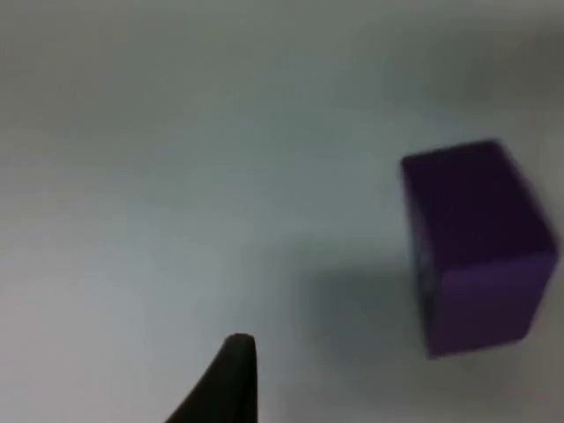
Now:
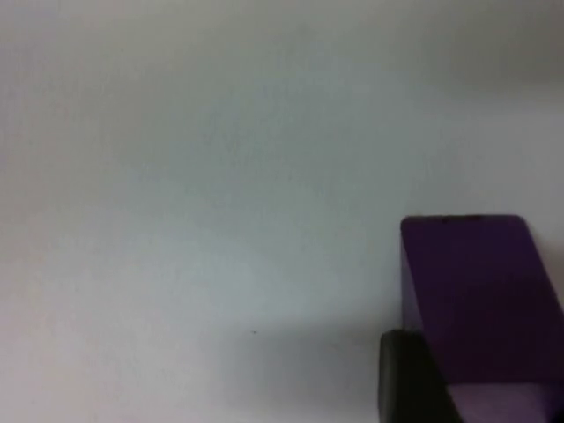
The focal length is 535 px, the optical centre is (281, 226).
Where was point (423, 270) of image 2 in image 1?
[431, 192]
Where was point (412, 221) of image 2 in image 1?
[420, 158]
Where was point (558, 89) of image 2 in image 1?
[538, 55]
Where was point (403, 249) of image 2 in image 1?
[413, 179]
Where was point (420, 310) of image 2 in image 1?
[431, 221]
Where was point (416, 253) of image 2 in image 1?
[425, 181]
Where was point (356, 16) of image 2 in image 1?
out of view
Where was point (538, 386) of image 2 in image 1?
moved
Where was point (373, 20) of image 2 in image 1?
out of view
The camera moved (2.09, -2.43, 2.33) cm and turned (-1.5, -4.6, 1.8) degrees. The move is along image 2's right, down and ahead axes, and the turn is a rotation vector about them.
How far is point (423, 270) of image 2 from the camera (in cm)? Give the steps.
In image 1: (431, 192)
Lens distortion: small
Corrected for the turn = (431, 192) rotated by (1.5, 4.6, -1.8) degrees = (477, 171)
Disparity in y = 171 − 270 = -99 px
Pixels from centre = 171 − 226 = -55 px
Depth = (focal length × move down − pixels from centre × move ahead) / disparity = (535 × (-2.43) − (-55) × 2.33) / (-99) = (-1300.05 − (-128.15)) / (-99) = -1171.9 / (-99) = 11.8 cm
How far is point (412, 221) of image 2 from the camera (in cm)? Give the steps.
In image 1: (420, 158)
Lens distortion: small
Corrected for the turn = (420, 158) rotated by (1.5, 4.6, -1.8) degrees = (465, 137)
Disparity in y = 137 − 221 = -84 px
Pixels from centre = 137 − 226 = -89 px
Depth = (focal length × move down − pixels from centre × move ahead) / disparity = (535 × (-2.43) − (-89) × 2.33) / (-84) = (-1300.05 − (-207.37)) / (-84) = -1092.68 / (-84) = 13.0 cm
